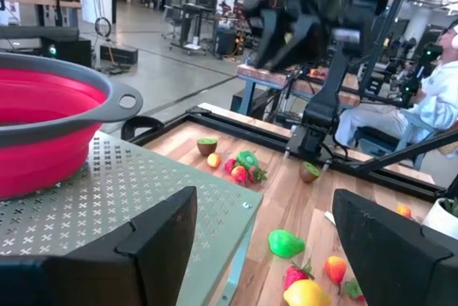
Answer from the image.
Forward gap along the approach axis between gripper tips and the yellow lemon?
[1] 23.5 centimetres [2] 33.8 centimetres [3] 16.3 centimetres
[3] 16.3 centimetres
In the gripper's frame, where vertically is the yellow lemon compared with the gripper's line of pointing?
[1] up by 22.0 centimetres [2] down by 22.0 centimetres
[2] down by 22.0 centimetres
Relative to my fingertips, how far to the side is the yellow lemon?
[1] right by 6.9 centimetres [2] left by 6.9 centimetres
[1] right by 6.9 centimetres
